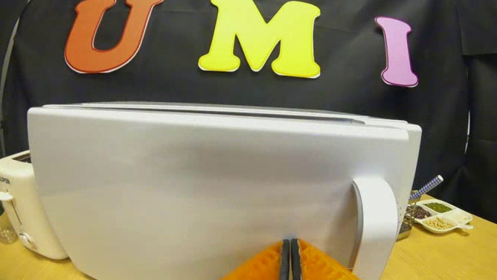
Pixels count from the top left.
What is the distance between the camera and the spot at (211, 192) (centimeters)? 13.3 centimeters.
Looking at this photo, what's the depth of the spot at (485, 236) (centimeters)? 25.2 centimeters.
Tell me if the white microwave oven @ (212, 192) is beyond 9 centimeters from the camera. Yes.
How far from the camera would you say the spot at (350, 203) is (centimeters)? 13.3 centimeters.
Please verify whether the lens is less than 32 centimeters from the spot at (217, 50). No.
